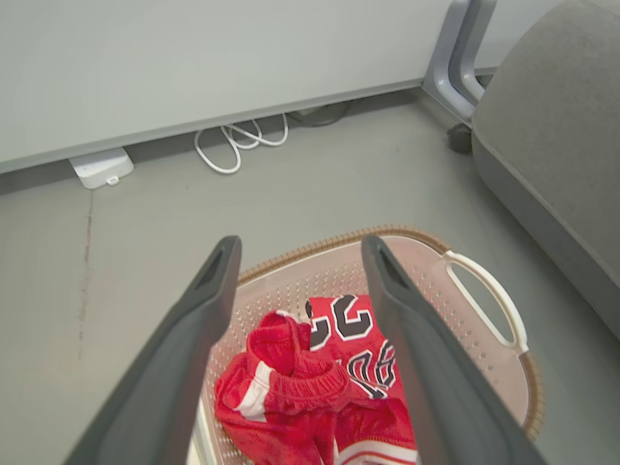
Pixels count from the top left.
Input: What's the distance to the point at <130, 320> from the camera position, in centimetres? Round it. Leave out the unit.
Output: 43
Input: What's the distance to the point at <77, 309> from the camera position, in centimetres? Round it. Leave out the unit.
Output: 44
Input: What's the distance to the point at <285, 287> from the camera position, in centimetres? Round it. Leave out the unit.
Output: 35
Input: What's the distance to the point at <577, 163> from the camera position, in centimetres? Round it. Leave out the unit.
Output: 38
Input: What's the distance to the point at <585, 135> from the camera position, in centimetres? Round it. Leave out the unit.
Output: 36
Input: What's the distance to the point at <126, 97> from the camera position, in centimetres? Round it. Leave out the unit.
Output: 48
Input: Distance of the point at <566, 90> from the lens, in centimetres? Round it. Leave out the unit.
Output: 37
